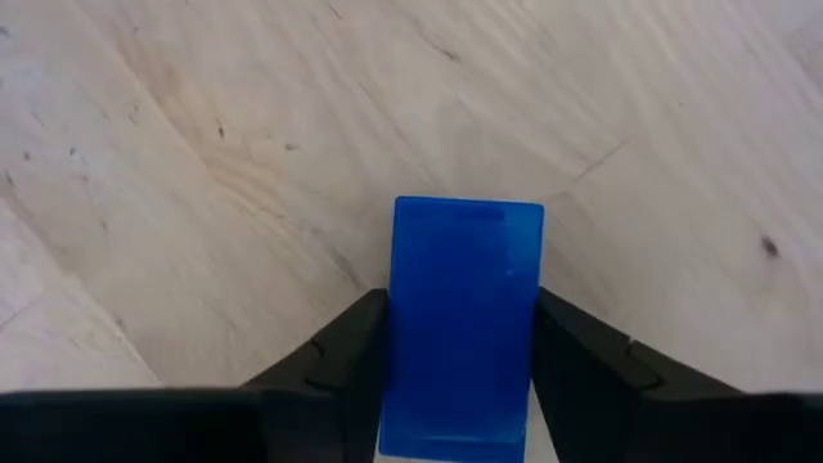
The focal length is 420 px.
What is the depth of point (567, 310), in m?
0.090
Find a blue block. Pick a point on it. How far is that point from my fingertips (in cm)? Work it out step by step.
Where the fingertips would meet: pixel (453, 306), depth: about 10.9 cm
Blue block: pixel (467, 242), depth: about 9.2 cm
Forward = object depth - fingertip depth = 9.2 - 10.9 = -1.7 cm
Right of the fingertips: about 0.1 cm
Down from the fingertips: about -1.7 cm
Total distance = sqrt(forward^2 + right^2 + down^2) = sqrt((-1.7)^2 + 0.1^2 + (-1.7)^2) = 2.4 cm
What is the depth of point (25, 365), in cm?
11.2
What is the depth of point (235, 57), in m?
0.109
